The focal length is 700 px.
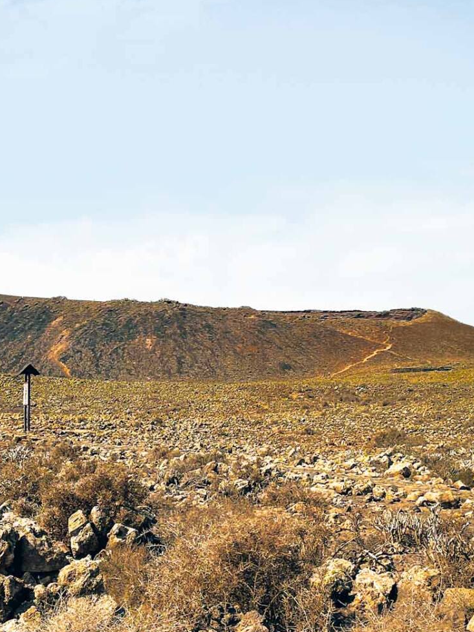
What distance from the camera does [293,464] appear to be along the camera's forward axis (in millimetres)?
14707

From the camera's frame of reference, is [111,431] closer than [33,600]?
No

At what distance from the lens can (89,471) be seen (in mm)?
9829

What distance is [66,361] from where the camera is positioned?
2956 inches

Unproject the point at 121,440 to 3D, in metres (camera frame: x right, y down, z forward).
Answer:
(-3.32, 3.62, 19.50)

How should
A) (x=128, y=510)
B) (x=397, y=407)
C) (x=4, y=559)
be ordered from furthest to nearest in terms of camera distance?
1. (x=397, y=407)
2. (x=128, y=510)
3. (x=4, y=559)

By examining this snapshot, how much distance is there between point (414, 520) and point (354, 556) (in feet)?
3.68

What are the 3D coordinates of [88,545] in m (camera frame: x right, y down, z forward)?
(-1.64, 2.56, 7.42)

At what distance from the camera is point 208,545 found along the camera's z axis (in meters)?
6.14

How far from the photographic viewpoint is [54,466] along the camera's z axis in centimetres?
1114

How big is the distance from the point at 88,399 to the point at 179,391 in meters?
8.47

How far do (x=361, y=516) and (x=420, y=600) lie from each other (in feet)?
10.6

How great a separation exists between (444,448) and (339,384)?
3206 centimetres

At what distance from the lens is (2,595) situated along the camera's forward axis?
6275 mm

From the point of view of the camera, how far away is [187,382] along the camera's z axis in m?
58.6

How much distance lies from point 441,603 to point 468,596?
0.99ft

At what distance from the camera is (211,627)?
5.67m

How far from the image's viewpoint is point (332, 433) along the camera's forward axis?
21.8 m

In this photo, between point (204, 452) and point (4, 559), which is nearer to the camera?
point (4, 559)

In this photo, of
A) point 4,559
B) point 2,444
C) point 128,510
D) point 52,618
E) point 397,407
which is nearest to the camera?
point 52,618

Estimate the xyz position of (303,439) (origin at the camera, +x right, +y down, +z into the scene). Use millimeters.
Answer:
(1926, 3696, 20458)

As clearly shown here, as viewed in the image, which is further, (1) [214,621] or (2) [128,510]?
(2) [128,510]

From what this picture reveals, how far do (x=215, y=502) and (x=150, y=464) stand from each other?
583cm
